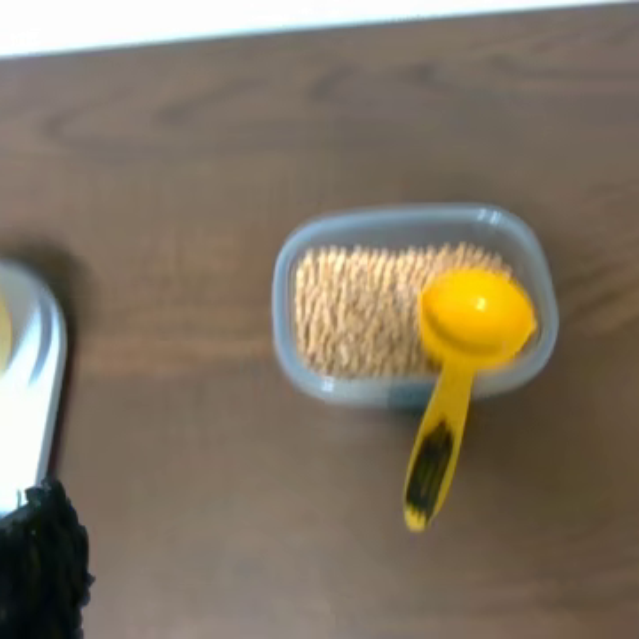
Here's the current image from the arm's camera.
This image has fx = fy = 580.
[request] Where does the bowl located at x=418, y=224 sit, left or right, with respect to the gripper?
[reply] I'm going with right.
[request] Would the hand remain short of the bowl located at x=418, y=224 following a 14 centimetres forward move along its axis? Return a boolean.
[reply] true
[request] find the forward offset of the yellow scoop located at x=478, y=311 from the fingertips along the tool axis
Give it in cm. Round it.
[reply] That'd be 24 centimetres.
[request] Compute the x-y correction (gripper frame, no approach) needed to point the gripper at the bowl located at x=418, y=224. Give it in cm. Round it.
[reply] To center the bowl located at x=418, y=224 on the tool axis, the gripper moves 4 centimetres to the right and 3 centimetres down.
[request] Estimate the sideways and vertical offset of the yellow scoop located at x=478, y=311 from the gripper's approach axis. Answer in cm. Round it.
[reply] It's 8 centimetres to the right and 7 centimetres down.
